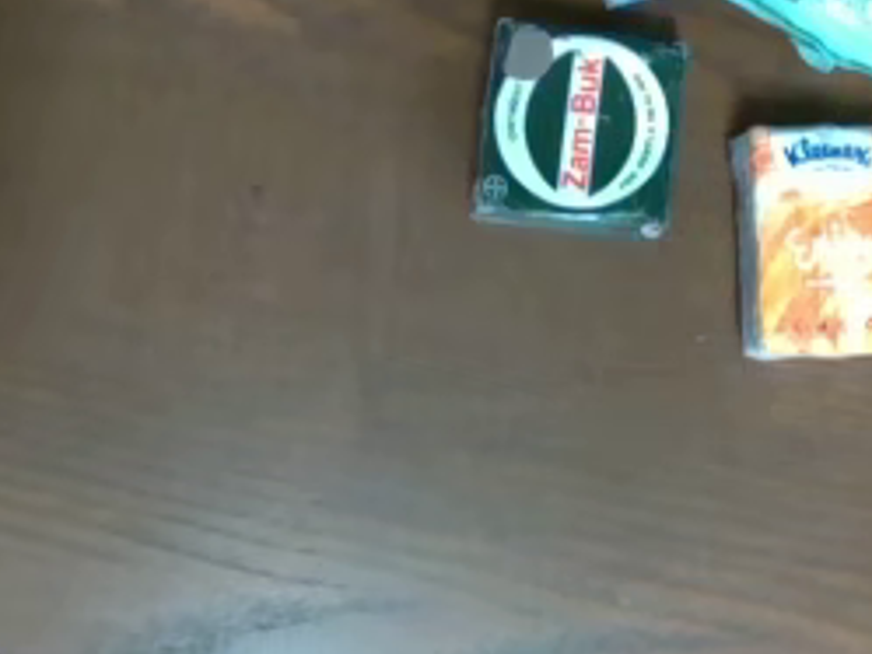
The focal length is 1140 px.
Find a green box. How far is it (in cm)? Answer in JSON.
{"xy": [590, 85], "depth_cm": 36.3}
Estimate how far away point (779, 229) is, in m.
0.357
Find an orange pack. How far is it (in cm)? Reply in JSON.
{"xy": [821, 218], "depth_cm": 35.7}
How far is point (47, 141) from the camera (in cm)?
36.9
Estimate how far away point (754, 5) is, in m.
0.369
